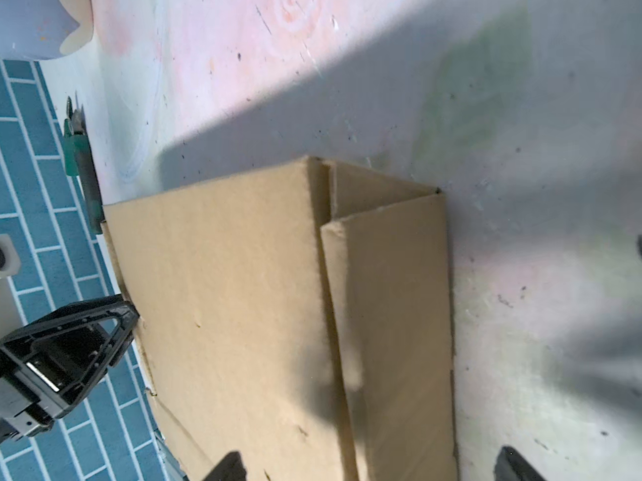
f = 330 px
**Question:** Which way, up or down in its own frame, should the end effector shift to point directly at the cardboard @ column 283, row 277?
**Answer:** up

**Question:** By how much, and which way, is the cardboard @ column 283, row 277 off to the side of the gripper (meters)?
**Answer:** left: 0.023 meters

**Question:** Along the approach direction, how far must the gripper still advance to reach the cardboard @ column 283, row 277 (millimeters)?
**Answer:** 27 millimeters

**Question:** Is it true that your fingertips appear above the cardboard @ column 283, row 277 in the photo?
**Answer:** no

